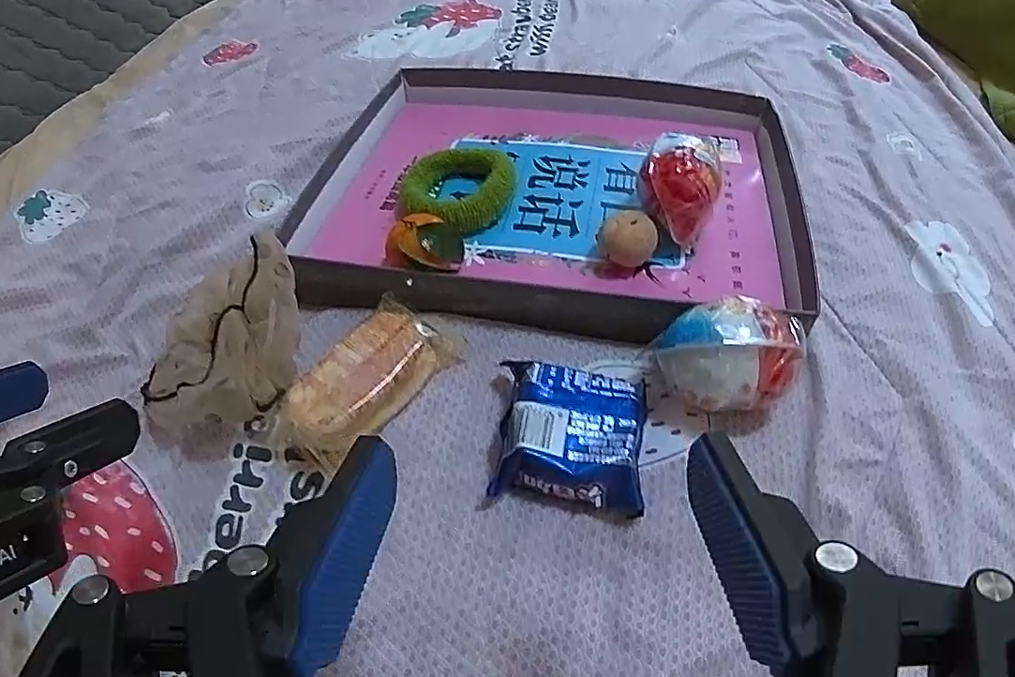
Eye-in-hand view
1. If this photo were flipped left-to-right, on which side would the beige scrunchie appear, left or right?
Right.
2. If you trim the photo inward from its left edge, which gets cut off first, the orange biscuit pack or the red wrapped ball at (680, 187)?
The orange biscuit pack.
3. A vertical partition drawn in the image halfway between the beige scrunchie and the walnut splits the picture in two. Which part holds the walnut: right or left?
Right.
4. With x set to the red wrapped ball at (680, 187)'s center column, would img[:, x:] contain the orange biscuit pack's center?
No.
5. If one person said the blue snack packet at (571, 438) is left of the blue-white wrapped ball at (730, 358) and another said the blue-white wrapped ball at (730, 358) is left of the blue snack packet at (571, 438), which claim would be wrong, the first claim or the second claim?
The second claim.
